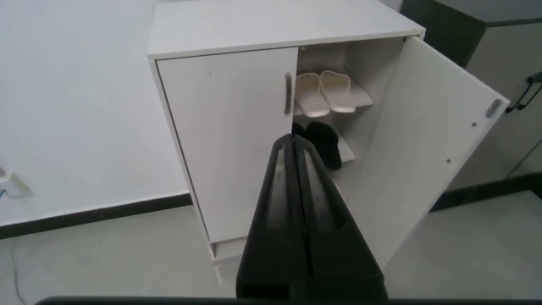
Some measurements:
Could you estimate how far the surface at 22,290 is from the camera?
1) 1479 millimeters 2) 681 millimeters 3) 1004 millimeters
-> 3
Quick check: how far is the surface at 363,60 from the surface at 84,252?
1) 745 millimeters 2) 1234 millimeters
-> 2
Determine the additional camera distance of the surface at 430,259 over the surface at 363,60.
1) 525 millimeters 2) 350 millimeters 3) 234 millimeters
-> 2
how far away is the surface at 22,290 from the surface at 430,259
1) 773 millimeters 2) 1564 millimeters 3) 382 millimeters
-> 2
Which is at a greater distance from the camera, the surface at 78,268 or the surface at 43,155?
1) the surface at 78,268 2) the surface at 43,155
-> 1
